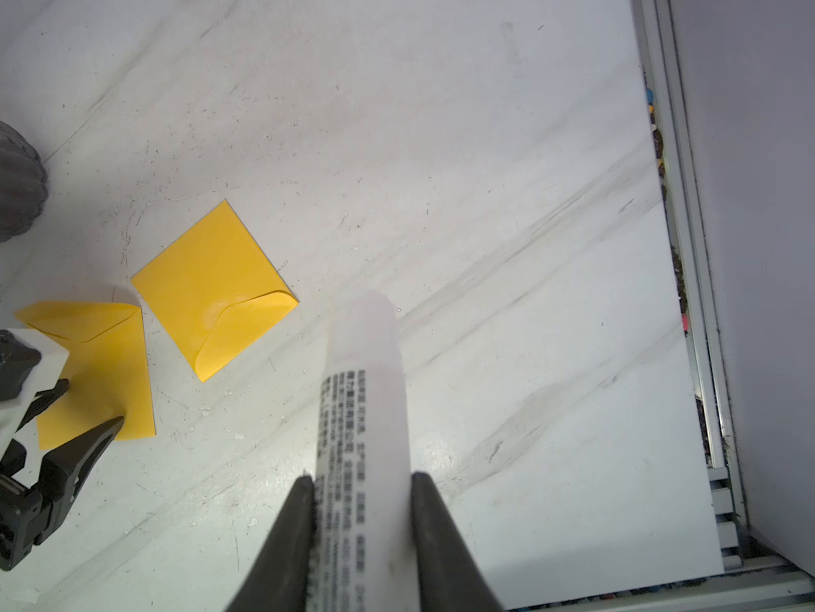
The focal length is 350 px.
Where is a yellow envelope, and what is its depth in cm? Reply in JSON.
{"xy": [217, 294], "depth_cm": 31.1}
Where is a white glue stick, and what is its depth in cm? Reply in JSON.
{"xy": [363, 553], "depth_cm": 7.0}
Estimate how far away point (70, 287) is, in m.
0.315
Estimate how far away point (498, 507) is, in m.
0.307
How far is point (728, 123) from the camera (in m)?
0.299
